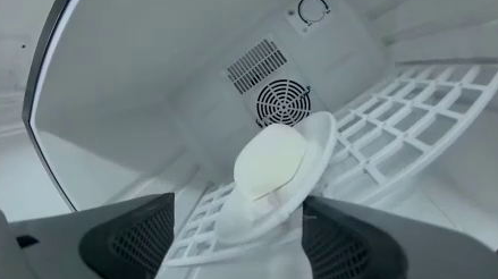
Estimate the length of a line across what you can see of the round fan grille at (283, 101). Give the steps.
Actual size ~ 8.3 cm
Edge pixels: (255, 104), (309, 100)
Size in the image = sqrt((309 - 255)**2 + (104 - 100)**2) = 54 px
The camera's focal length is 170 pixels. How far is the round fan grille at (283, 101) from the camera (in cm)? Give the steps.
Depth = focal length * actual size / size in the image = 170 * 8.3 / 54 = 26.1 cm
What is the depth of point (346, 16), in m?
0.21
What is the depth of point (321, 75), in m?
0.24
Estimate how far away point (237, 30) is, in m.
0.23
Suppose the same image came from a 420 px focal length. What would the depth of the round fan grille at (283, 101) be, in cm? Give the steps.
Depth = focal length * actual size / size in the image = 420 * 8.3 / 54 = 64.6 cm
